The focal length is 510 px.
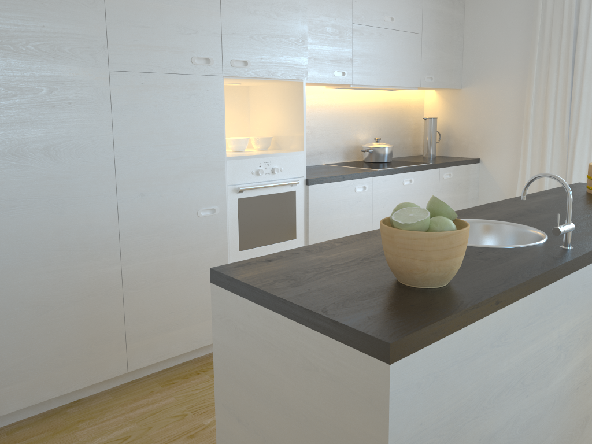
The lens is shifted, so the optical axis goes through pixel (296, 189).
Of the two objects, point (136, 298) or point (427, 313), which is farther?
point (136, 298)

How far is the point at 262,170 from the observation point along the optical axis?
293 centimetres

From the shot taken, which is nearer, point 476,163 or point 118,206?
point 118,206

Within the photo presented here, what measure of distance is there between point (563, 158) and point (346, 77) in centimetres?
177

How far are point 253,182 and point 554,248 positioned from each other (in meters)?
1.77

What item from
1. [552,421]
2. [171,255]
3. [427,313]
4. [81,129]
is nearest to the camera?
[427,313]

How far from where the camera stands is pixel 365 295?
1127mm

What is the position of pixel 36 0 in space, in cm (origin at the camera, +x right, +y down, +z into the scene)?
(-106, -77, 208)

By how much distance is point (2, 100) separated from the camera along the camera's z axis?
6.70 feet

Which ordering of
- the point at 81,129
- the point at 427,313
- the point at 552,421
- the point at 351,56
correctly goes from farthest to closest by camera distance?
the point at 351,56 → the point at 81,129 → the point at 552,421 → the point at 427,313

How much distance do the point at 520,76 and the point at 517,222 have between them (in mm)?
2674

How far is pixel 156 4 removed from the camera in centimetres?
242

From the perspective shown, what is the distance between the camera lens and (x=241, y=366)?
4.18 ft

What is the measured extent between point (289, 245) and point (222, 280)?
73.0 inches

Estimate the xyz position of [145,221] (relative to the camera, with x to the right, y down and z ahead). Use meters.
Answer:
(-0.73, 0.15, 2.49)

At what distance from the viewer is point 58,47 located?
2155 millimetres

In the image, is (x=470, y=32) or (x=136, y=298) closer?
(x=136, y=298)

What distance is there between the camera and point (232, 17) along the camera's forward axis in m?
2.69

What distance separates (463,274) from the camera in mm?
1269

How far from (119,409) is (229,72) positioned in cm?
174

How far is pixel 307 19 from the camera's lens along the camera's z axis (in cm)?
329

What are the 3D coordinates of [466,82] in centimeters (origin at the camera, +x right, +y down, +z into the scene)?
(149, -93, 447)

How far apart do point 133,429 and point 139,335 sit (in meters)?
0.45
